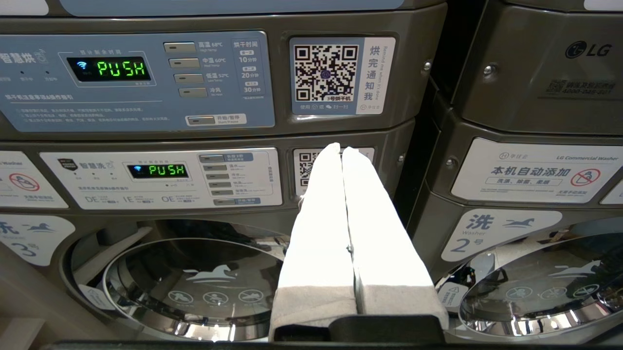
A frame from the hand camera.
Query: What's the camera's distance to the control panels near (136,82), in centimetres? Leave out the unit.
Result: 30.7
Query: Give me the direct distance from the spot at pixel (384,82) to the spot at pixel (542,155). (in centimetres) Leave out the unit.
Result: 23.2
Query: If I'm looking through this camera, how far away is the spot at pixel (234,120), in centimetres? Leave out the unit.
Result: 34.3
